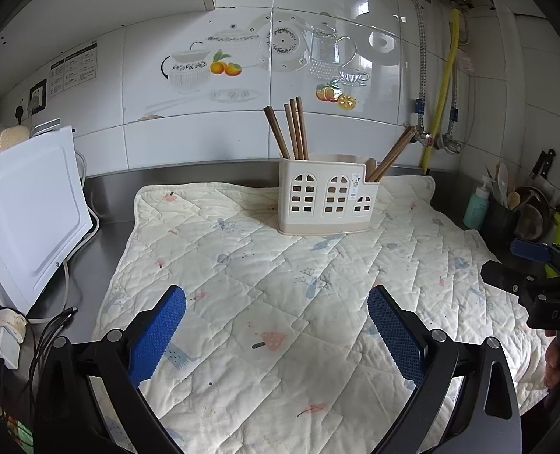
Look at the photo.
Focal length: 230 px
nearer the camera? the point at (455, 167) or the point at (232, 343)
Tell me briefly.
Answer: The point at (232, 343) sits closer.
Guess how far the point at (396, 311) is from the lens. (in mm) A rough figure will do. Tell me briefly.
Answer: That's 83 millimeters.
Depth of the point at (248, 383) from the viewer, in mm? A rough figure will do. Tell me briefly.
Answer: Maybe 180 millimeters.
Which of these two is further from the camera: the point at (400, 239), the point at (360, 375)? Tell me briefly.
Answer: It's the point at (400, 239).
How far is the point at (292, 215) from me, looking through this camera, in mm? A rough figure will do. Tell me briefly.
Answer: Roughly 410 millimeters from the viewpoint.
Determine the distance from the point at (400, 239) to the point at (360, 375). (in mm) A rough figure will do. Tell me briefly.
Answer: Best guess: 315 millimeters.
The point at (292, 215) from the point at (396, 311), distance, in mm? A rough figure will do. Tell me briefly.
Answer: The distance is about 333 millimeters.
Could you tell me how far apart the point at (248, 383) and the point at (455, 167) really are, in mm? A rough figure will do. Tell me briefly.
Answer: Roughly 820 millimeters.
